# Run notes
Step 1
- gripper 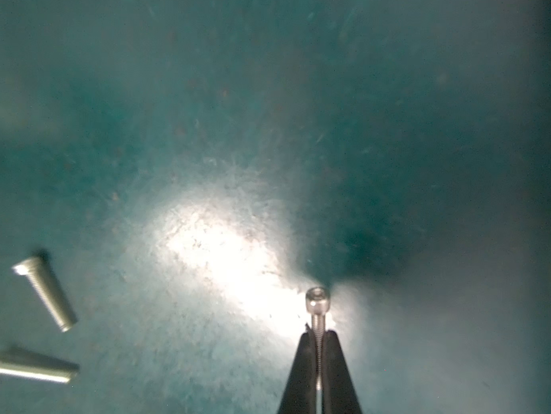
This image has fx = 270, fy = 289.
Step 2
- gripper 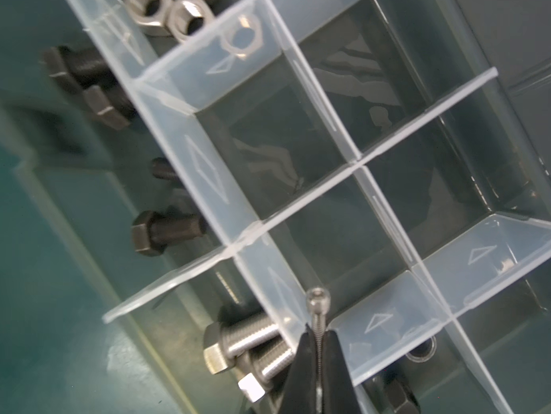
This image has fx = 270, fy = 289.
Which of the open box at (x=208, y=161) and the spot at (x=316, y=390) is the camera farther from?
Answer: open box at (x=208, y=161)
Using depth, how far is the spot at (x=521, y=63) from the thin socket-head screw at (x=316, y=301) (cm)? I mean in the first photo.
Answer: 11.2
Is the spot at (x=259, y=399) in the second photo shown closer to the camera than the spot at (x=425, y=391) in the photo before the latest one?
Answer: nope
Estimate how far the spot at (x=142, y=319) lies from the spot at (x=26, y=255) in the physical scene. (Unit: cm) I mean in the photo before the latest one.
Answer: 6.0
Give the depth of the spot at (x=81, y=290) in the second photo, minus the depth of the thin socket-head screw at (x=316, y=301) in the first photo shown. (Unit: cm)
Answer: 8.4
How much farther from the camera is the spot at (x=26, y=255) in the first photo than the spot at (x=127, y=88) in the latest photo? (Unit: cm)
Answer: 2.5
